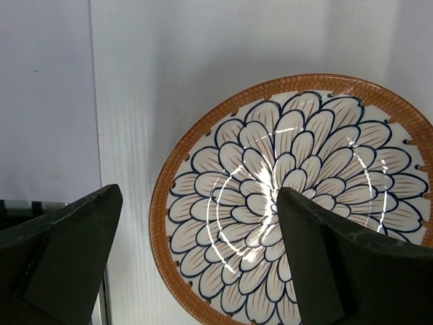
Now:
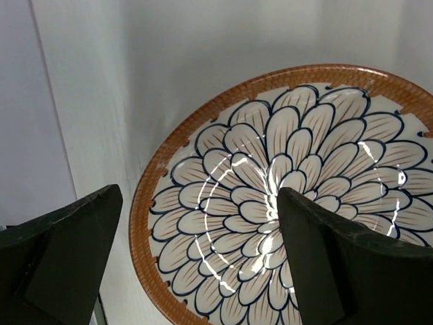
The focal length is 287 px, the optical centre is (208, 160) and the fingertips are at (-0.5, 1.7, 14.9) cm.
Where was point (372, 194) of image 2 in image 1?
[364, 196]
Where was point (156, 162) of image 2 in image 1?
[182, 145]
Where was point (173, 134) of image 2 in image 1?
[200, 122]
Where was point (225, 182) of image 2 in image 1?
[236, 175]
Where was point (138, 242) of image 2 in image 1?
[157, 219]
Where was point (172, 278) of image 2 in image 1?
[181, 259]
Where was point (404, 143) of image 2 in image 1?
[391, 150]
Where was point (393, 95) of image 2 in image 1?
[383, 105]
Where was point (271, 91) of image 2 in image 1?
[283, 94]
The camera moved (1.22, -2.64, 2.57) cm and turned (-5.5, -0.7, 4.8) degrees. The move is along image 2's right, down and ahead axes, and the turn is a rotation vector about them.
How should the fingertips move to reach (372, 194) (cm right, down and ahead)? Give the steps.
Same point in image 1: (364, 196)
Lens distortion: small
Corrected for the turn = (364, 196) rotated by (5.5, 0.7, -4.8) degrees = (369, 155)
Parallax in y = 155 - 194 = -39 px
Pixels from centre = 155 - 160 = -5 px
Depth = (focal length * move down - pixels from centre * move ahead) / parallax = (287 * (-2.64) - (-5) * 2.57) / (-39) = (-757.68 - (-12.85)) / (-39) = -744.83 / (-39) = 19.1 cm
Right of the camera ≈ 11.1 cm
Down from the camera ≈ 2.3 cm
From the fingertips = (right, down, depth) - fingertips = (11.1, 2.3, 19.1) - (-0.5, 1.7, 14.9) = (11.6, 0.6, 4.2) cm
Between the fingers? no
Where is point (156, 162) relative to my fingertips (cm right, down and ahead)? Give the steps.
Same point in image 1: (182, 145)
Lens distortion: small
Corrected for the turn = (182, 145) rotated by (5.5, 0.7, -4.8) degrees = (183, 119)
Parallax in y = 119 - 162 = -43 px
Pixels from centre = 119 - 160 = -41 px
Depth = (focal length * move down - pixels from centre * move ahead) / parallax = (287 * (-2.64) - (-41) * 2.57) / (-43) = (-757.68 - (-105.37)) / (-43) = -652.31 / (-43) = 15.2 cm
Right of the camera = (x - centre x) * depth / focal length = (156 - 208) * 15.2 / 287 = -2.8 cm
Down from the camera = (y - centre y) * depth / focal length = (162 - 160) * 15.2 / 287 = 0.1 cm
From the fingertips = (right, down, depth) - fingertips = (-2.8, 0.1, 15.2) - (-0.5, 1.7, 14.9) = (-2.3, -1.6, 0.3) cm
Between the fingers? maybe
